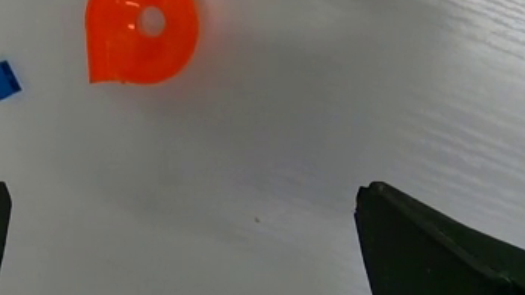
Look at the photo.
**Question:** Should a rope on the round orange plastic dish located at (129, 52) be pulled leftwards to centre it in the frame? Format: JSON
**Answer:** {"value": "no"}

**Question:** If you faced the camera, which of your ears, right or left, would be nearer to the blue lego located at (2, 79)? Format: JSON
**Answer:** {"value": "right"}

